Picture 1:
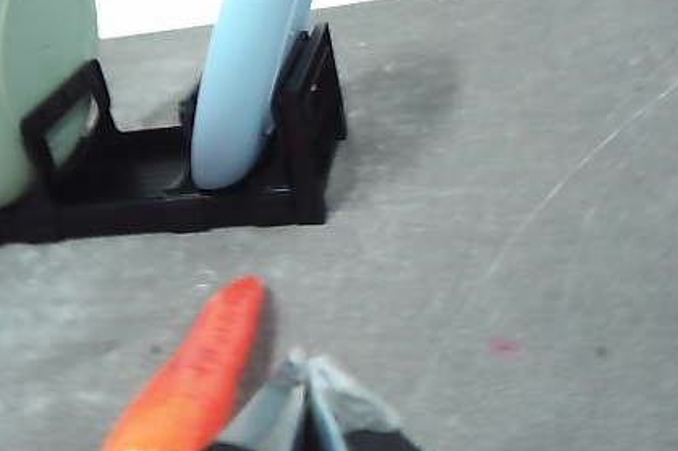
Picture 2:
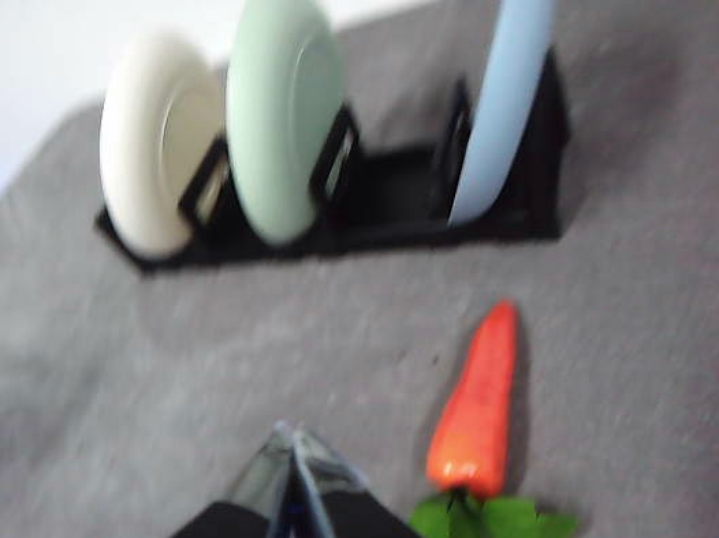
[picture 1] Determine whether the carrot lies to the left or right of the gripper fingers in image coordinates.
left
